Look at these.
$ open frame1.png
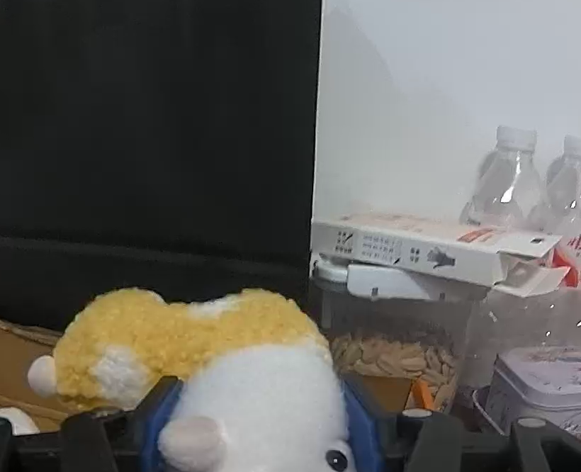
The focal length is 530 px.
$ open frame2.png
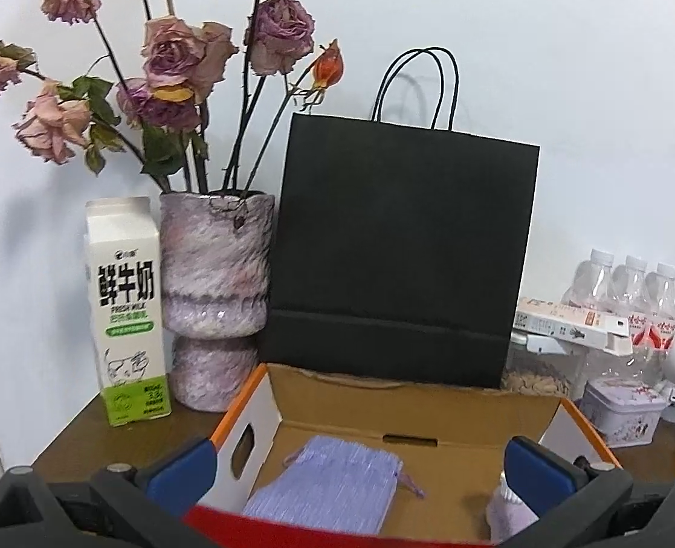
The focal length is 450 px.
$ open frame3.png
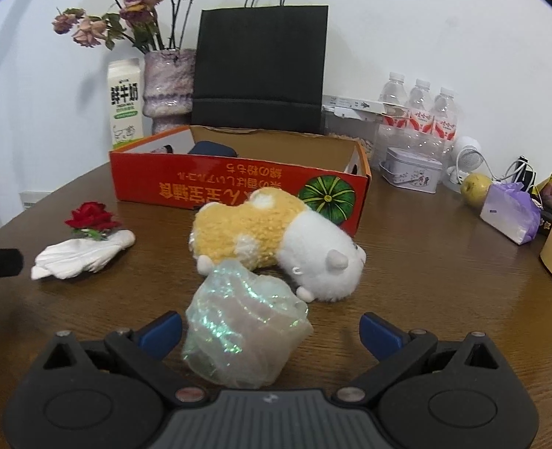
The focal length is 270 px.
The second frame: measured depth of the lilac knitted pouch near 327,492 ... 31.9 cm.
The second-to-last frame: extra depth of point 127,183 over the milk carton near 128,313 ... 13.1 cm.
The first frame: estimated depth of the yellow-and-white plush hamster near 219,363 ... 13.7 cm.
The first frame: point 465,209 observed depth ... 41.5 cm.
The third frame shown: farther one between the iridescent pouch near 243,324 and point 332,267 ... Point 332,267.
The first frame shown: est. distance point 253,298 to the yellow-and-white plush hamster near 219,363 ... 3.7 cm.
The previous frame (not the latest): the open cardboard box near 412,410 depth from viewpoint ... 44.6 cm.
